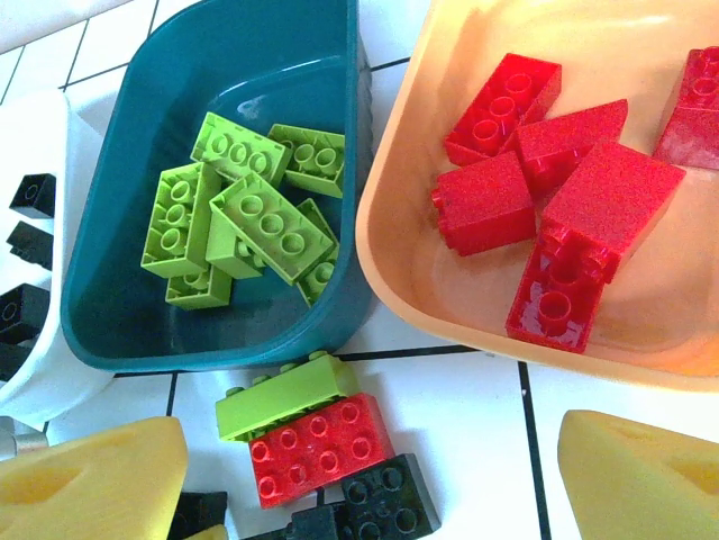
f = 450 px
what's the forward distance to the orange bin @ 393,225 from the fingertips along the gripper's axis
Roughly 4.9in
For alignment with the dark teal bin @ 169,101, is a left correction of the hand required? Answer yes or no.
Yes
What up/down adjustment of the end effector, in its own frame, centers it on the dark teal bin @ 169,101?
1.7in up
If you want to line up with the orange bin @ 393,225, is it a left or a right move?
Right
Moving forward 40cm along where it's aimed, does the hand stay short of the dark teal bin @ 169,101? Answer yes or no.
No
